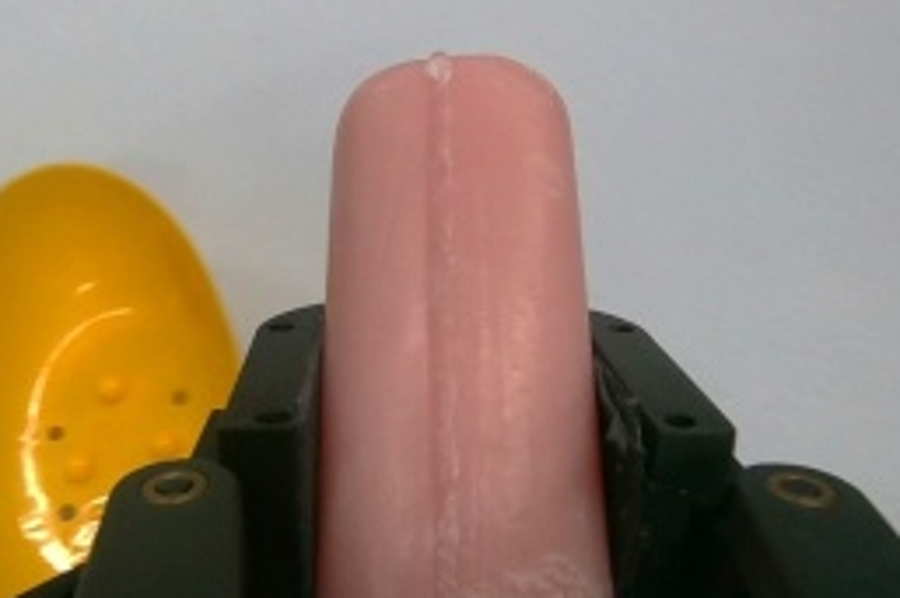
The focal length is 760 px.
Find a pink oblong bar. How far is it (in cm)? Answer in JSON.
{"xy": [464, 582], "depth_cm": 8.0}
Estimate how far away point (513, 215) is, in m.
0.091
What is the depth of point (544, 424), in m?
0.085
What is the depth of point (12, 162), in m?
0.237
